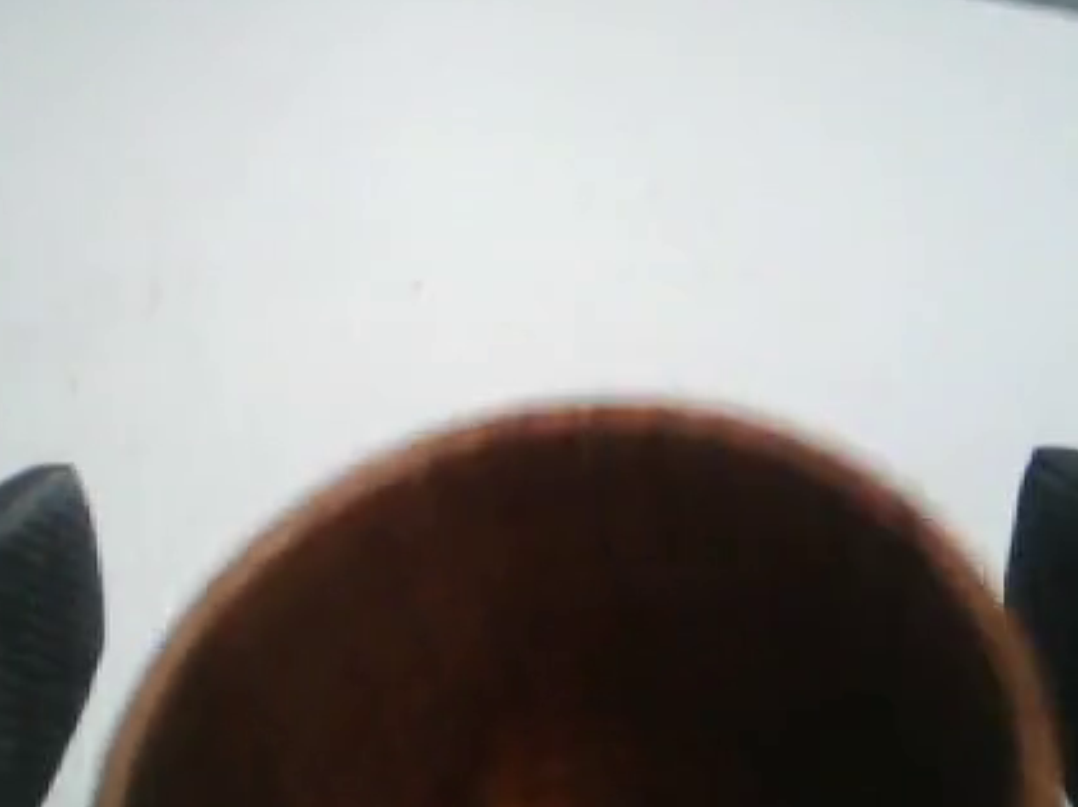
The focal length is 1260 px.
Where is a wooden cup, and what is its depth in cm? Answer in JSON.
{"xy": [581, 667], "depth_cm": 12.0}
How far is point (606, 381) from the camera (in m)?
0.228
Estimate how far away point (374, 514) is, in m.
0.106
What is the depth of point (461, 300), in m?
0.255
